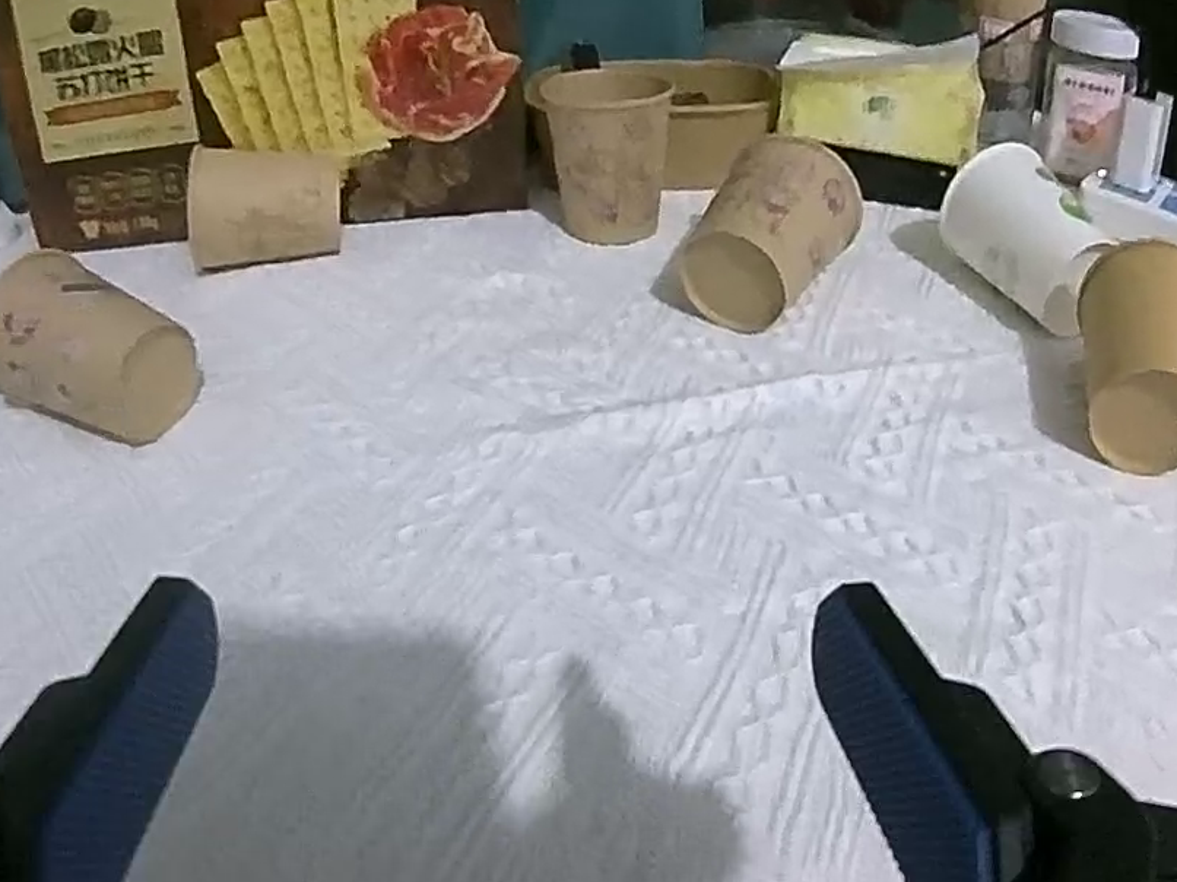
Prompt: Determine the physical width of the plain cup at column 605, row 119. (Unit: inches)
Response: 2.3 in

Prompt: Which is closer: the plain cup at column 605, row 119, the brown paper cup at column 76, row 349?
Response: the brown paper cup

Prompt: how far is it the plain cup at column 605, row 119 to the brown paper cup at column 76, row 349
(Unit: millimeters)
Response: 277 mm

